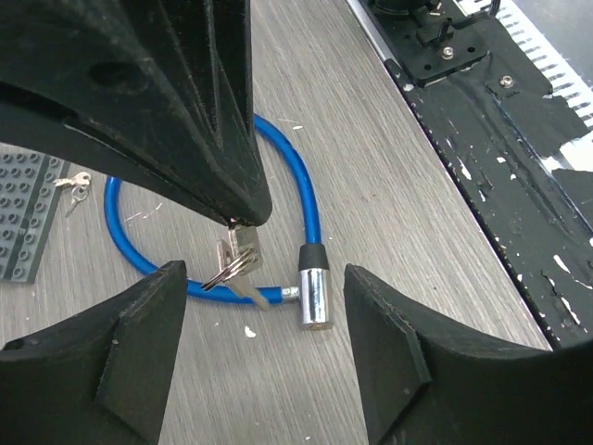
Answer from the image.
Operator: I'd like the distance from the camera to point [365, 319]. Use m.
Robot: 0.115 m
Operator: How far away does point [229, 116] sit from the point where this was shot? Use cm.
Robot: 11.4 cm
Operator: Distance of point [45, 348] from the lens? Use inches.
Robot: 2.7 in
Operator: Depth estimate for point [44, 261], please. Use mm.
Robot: 355 mm
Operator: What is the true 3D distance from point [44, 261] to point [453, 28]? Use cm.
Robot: 43.1 cm
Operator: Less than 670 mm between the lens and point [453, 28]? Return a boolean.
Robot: True
